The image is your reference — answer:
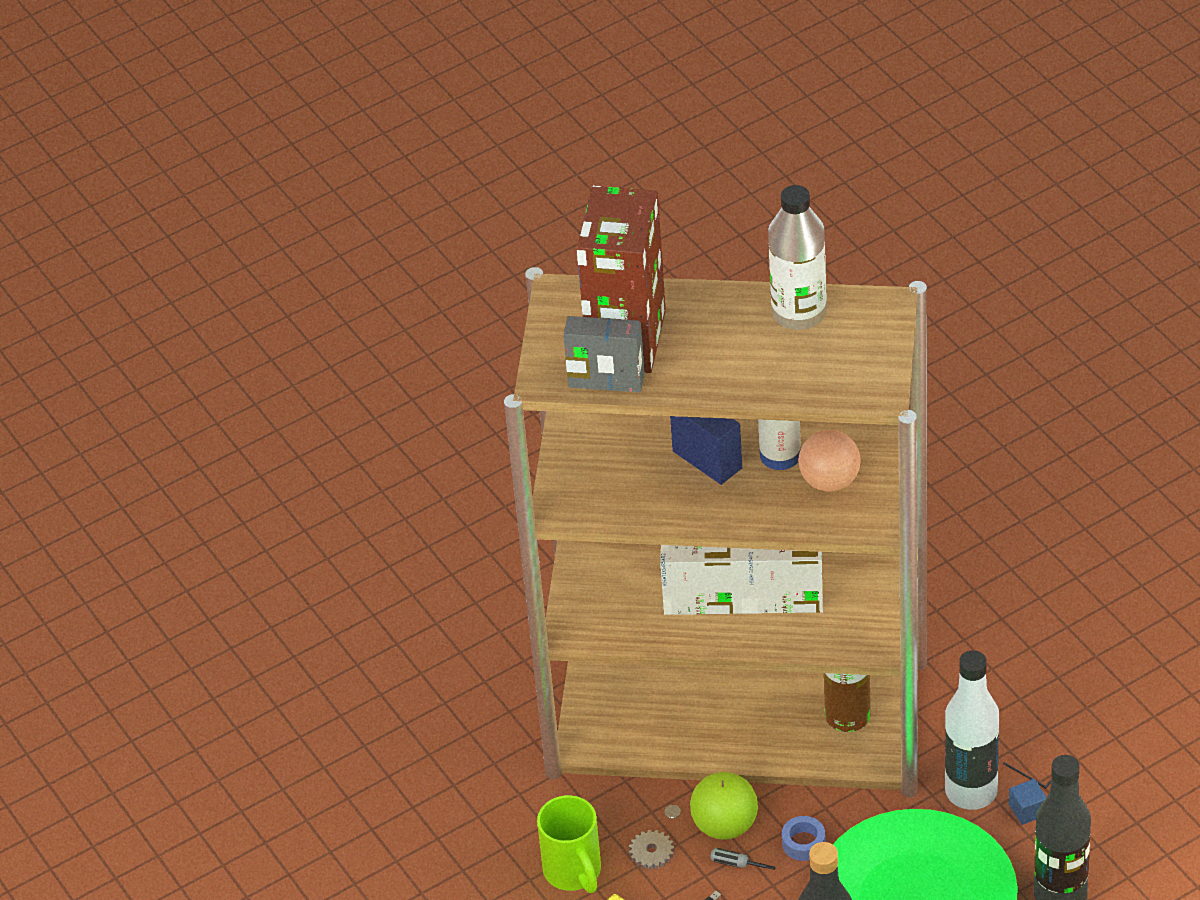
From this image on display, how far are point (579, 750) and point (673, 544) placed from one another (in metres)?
0.422

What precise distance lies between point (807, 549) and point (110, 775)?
3.021 ft

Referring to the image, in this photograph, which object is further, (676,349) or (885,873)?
(885,873)

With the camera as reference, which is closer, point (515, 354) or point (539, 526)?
point (539, 526)

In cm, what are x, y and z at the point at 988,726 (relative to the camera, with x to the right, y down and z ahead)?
(43.4, 30.9, 463.0)

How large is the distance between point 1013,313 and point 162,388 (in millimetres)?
1082

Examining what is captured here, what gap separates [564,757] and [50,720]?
2.025 feet

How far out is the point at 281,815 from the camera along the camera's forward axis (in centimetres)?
478.3

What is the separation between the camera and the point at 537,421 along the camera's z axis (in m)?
5.177

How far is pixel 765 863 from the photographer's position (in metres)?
4.697

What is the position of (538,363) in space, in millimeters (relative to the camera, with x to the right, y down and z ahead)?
(-65, -91, 4369)

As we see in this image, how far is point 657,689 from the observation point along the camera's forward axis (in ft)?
15.941

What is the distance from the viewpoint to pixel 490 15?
5693 millimetres

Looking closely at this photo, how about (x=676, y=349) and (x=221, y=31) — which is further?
(x=221, y=31)

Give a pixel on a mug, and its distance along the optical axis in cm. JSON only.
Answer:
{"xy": [569, 843], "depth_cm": 462.2}

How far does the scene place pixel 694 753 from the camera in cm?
479.2

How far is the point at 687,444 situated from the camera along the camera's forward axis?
451.8cm

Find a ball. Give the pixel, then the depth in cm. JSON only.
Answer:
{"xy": [829, 460], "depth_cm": 445.2}

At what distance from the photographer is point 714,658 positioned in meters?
4.619
